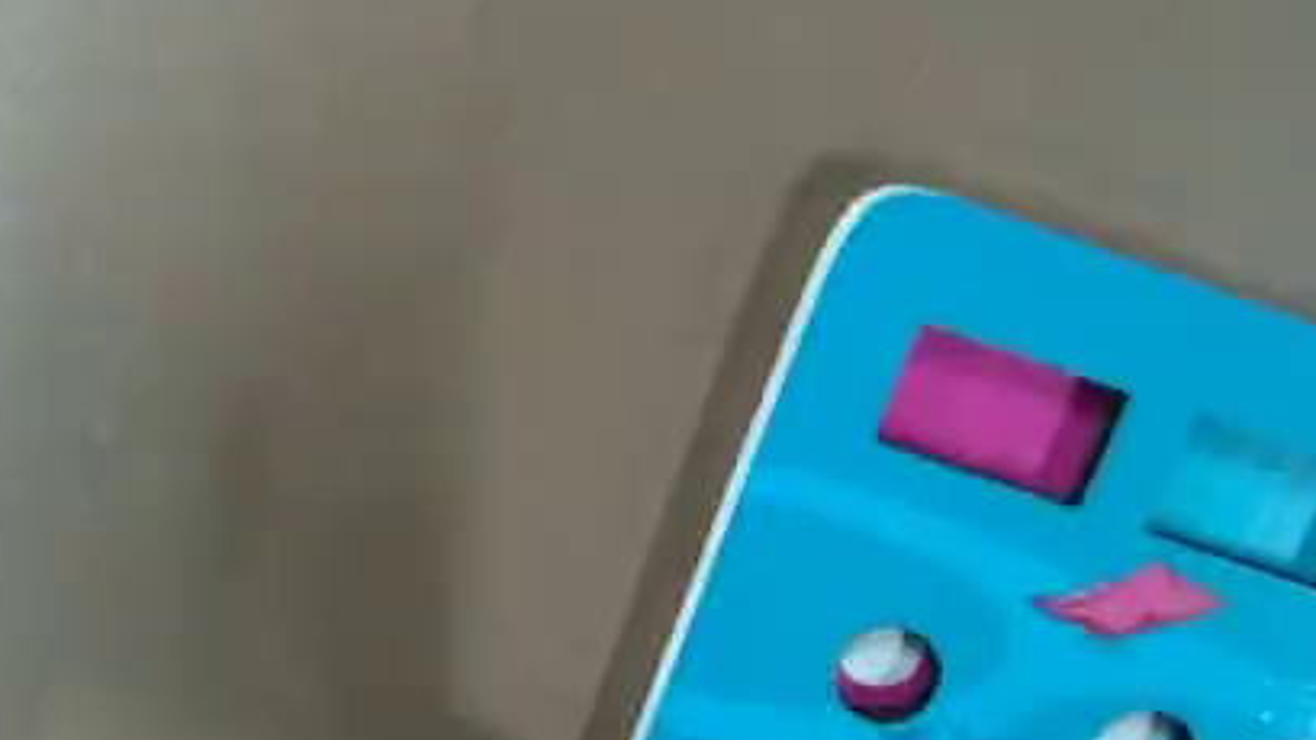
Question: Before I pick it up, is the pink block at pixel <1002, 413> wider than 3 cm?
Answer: No.

